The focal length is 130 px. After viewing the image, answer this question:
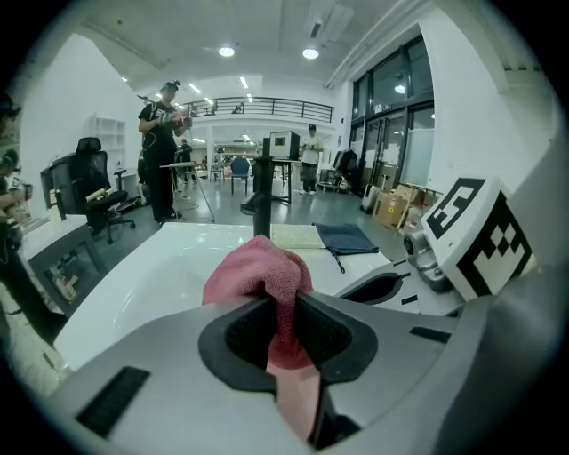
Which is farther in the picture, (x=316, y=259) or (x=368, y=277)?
(x=316, y=259)

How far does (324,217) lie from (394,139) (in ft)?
9.997

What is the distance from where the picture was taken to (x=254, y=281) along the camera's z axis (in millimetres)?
95

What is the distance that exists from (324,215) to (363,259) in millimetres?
1958

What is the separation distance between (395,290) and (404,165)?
3.846 metres

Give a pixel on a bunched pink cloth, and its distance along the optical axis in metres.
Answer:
(259,276), 0.096 metres

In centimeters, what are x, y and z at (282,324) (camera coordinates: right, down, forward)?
(-0.1, 8.1, 9.5)

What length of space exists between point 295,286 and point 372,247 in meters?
0.316

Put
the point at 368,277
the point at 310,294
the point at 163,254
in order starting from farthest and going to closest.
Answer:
the point at 163,254 > the point at 368,277 > the point at 310,294

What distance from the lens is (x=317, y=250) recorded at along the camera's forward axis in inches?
12.13

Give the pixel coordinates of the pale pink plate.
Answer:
(298, 401)

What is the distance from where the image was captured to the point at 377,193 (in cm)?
218.0

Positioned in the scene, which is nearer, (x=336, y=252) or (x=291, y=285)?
(x=291, y=285)

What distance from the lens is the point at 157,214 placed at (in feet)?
4.120

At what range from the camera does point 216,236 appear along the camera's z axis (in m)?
0.321

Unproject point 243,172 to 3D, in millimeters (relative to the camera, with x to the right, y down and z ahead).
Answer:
(-939, -1227, 2959)

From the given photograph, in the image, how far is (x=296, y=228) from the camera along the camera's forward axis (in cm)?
35.7

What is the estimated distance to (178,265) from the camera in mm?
226

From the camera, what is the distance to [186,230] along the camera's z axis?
1.072 feet
